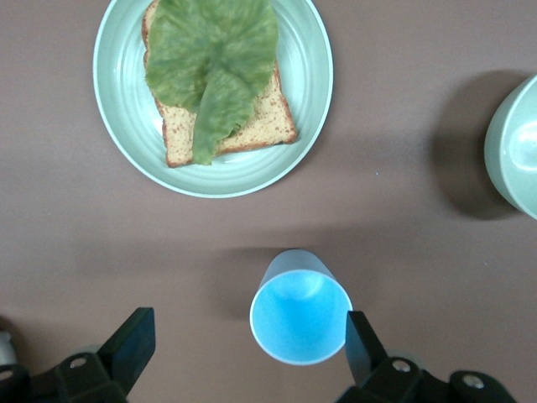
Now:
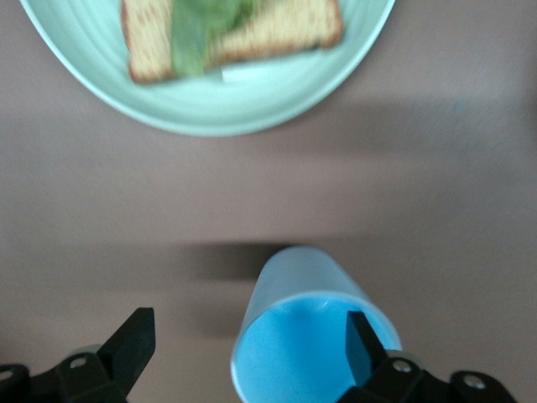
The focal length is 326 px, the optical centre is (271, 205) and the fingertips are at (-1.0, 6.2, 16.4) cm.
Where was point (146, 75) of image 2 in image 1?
[176, 162]
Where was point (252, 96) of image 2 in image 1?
[243, 172]
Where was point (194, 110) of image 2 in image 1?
[206, 182]
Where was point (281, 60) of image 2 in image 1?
[260, 150]
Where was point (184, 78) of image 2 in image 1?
[199, 164]
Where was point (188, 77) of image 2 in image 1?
[202, 161]
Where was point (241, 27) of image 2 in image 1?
[234, 136]
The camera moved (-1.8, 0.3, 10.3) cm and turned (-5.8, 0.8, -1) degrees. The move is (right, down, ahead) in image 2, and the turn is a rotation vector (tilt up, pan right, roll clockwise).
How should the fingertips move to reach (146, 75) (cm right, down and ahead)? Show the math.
Match in image 1: (176, 162)
Lens distortion: small
With the camera's turn undone = (176, 162) rotated by (5.8, -0.8, 1) degrees = (170, 126)
Disparity in y = 126 - 75 = 51 px
Pixels from centre = 126 - 205 = -79 px
Depth = (focal length × move down - pixels from centre × move ahead) / disparity = (326 × 0.3 - (-79) × 10.3) / 51 = (97.8 - (-813.7)) / 51 = 911.5 / 51 = 17.9 cm
Right of the camera = (x - centre x) × depth / focal length = (146 - 271) × 17.9 / 326 = -6.9 cm
Down from the camera = (y - centre y) × depth / focal length = (75 - 205) × 17.9 / 326 = -7.1 cm
Offset = (right, down, depth) - fingertips = (-6.9, -7.1, 17.9) - (-1.0, 6.2, 16.4) = (-5.9, -13.3, 1.5) cm
Between the fingers? no
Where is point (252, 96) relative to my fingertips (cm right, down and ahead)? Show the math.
Match in image 1: (243, 172)
Lens distortion: small
With the camera's turn undone = (243, 172) rotated by (5.8, -0.8, 1) degrees = (239, 138)
Disparity in y = 138 - 96 = 42 px
Pixels from centre = 138 - 205 = -67 px
Depth = (focal length × move down - pixels from centre × move ahead) / disparity = (326 × 0.3 - (-67) × 10.3) / 42 = (97.8 - (-690.1)) / 42 = 787.9 / 42 = 18.8 cm
Right of the camera = (x - centre x) × depth / focal length = (252 - 271) × 18.8 / 326 = -1.1 cm
Down from the camera = (y - centre y) × depth / focal length = (96 - 205) × 18.8 / 326 = -6.3 cm
Offset = (right, down, depth) - fingertips = (-1.1, -6.3, 18.8) - (-1.0, 6.2, 16.4) = (-0.1, -12.5, 2.4) cm
Between the fingers? no
